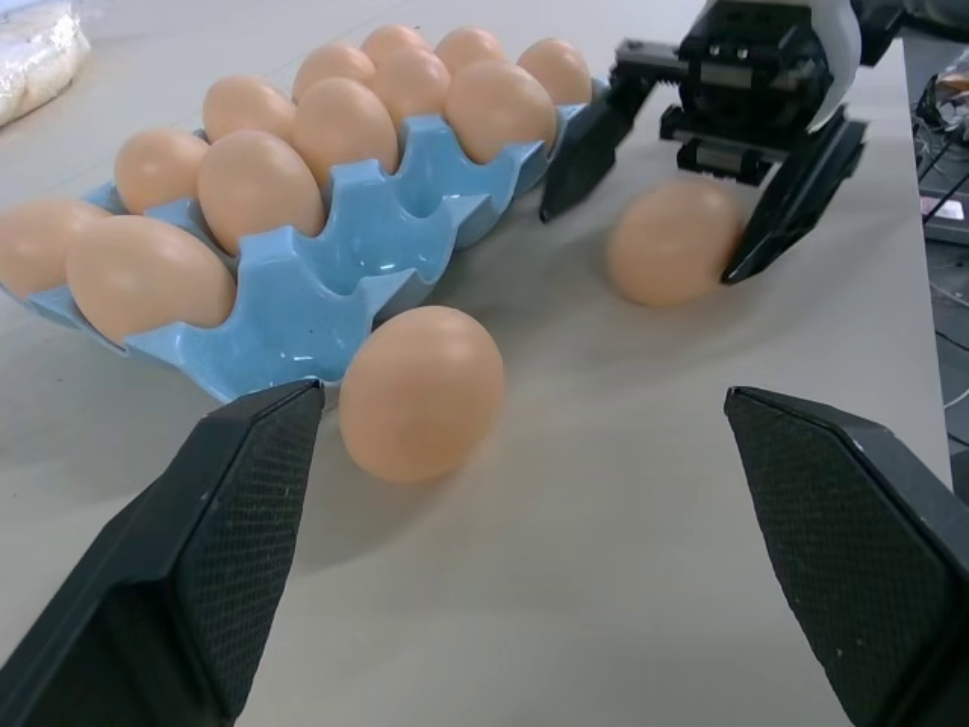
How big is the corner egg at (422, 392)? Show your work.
True size ~ 4.8 cm
Opposite edges: (362, 469), (478, 323)
Apparent size = sqrt((478 - 362)**2 + (469 - 323)**2) = 186 px
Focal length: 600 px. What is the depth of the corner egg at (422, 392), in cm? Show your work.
Depth = focal length * true size / apparent size = 600 * 4.8 / 186 = 15.5 cm
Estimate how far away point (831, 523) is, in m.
0.073
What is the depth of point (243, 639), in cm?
6.9
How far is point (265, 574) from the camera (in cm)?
7.6
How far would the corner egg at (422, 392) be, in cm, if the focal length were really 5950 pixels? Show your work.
Depth = focal length * true size / apparent size = 5950 * 4.8 / 186 = 153.5 cm
